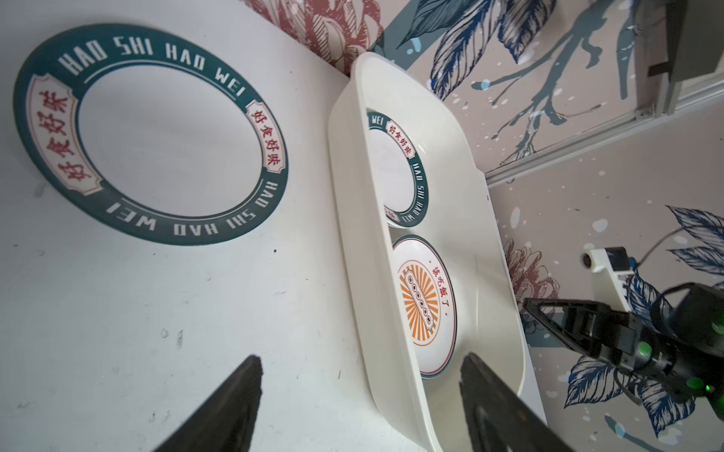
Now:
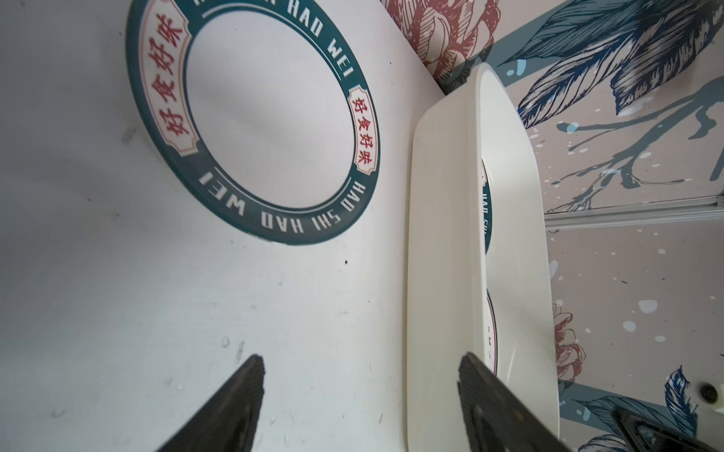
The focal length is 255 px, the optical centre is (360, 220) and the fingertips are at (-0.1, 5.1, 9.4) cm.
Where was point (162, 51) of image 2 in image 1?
[51, 119]
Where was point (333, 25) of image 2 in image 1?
[215, 56]
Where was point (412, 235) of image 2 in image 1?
[339, 214]
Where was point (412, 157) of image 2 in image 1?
[329, 148]
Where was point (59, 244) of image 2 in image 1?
out of view
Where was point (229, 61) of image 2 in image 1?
[119, 111]
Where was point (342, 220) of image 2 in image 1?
[257, 216]
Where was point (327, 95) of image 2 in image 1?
[225, 115]
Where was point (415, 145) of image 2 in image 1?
[330, 136]
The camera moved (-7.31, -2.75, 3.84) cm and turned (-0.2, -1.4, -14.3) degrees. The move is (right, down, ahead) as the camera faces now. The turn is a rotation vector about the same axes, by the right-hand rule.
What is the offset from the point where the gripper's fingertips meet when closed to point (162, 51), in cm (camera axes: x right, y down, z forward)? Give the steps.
Same point in image 1: (51, 119)
Lens distortion: small
With the camera's turn undone = (51, 119) rotated by (0.2, 1.4, 14.3) degrees = (99, 50)
Shift in x = 99 - 162 = -63 px
Pixels from centre = 99 - 360 = -261 px
Depth = (focal length * move right - pixels from centre * move ahead) / shift = (255 * (-7.31) - (-261) * 3.84) / (-63) = (-1864.05 - (-1002.24)) / (-63) = -861.81 / (-63) = 13.7 cm
Right of the camera ≈ -10.7 cm
Down from the camera ≈ -8.5 cm
Offset = (right, down, depth) - fingertips = (-10.7, -8.5, 13.7) - (-0.1, 5.1, 9.4) = (-10.6, -13.6, 4.3) cm
Between the fingers? no
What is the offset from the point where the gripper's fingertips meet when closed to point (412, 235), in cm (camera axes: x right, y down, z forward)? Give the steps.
Same point in image 1: (339, 214)
Lens distortion: small
With the camera's turn undone = (339, 214) rotated by (0.2, 1.4, 14.3) degrees = (347, 209)
Shift in x = 347 - 412 = -65 px
Pixels from centre = 347 - 360 = -13 px
Depth = (focal length * move right - pixels from centre * move ahead) / shift = (255 * (-7.31) - (-13) * 3.84) / (-65) = (-1864.05 - (-49.92)) / (-65) = -1814.13 / (-65) = 27.9 cm
Right of the camera = (x - centre x) * depth / focal length = (412 - 360) * 27.9 / 255 = 5.7 cm
Down from the camera = (y - centre y) * depth / focal length = (235 - 220) * 27.9 / 255 = 1.6 cm
Offset = (right, down, depth) - fingertips = (5.7, 1.6, 27.9) - (-0.1, 5.1, 9.4) = (5.8, -3.5, 18.5) cm
Between the fingers? no
